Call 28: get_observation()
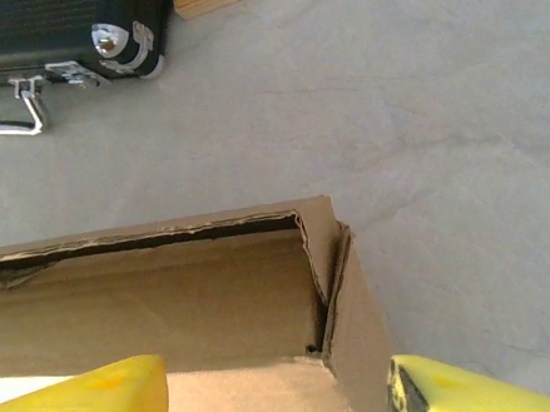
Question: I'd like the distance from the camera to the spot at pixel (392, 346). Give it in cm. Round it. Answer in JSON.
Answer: {"estimate_cm": 28}

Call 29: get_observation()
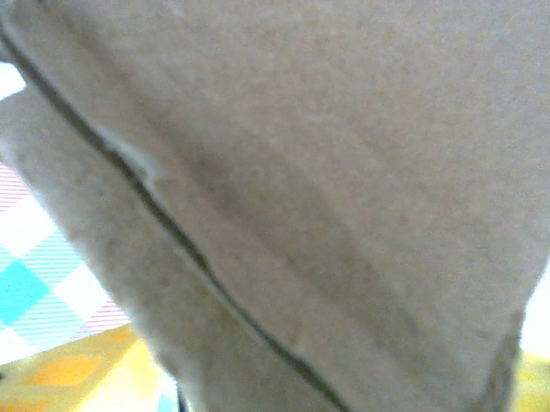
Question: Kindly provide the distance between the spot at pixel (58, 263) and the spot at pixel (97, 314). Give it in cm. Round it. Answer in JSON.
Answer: {"estimate_cm": 13}

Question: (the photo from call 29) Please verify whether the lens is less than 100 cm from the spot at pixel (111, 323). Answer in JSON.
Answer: {"estimate": true}

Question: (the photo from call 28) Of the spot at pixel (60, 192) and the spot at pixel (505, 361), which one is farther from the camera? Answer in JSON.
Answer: {"estimate": "spot at pixel (60, 192)"}

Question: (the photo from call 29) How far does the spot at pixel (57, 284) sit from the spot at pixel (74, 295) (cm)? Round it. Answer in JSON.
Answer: {"estimate_cm": 4}

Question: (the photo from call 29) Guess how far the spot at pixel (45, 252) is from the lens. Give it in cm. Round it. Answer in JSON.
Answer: {"estimate_cm": 66}

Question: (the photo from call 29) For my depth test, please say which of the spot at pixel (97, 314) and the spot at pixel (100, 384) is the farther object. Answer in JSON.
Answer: {"estimate": "spot at pixel (97, 314)"}

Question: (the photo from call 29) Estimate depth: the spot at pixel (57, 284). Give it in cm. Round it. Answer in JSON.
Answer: {"estimate_cm": 65}

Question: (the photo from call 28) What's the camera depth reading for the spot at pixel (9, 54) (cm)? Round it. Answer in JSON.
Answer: {"estimate_cm": 32}

